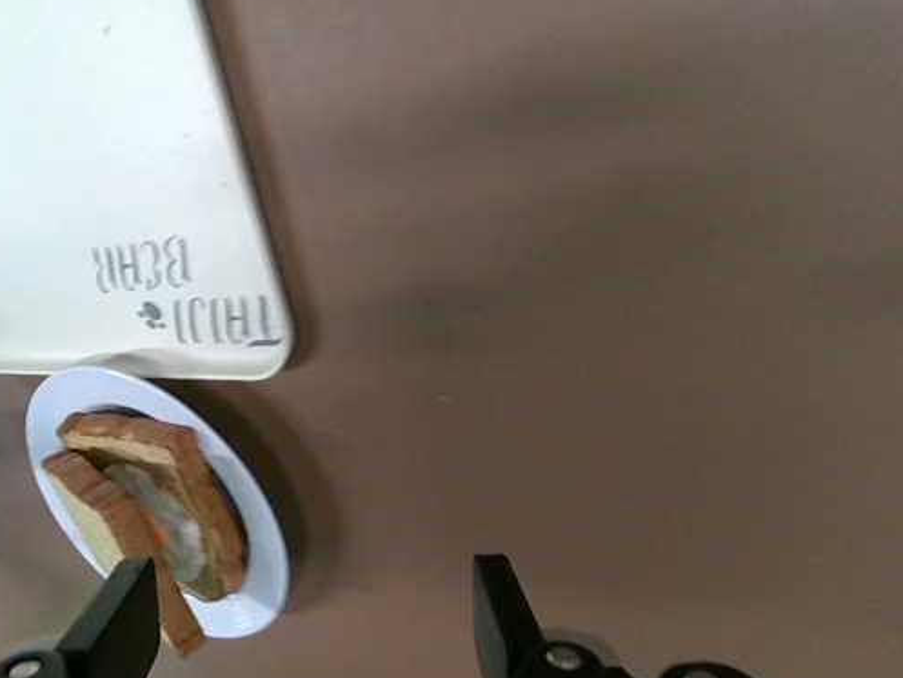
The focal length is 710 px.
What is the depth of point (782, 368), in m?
0.276
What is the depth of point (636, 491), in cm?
33.0
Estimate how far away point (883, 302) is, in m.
0.251
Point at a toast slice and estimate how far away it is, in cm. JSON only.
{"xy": [137, 448], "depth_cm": 42.1}
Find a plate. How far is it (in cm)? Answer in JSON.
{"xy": [89, 388], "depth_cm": 44.4}
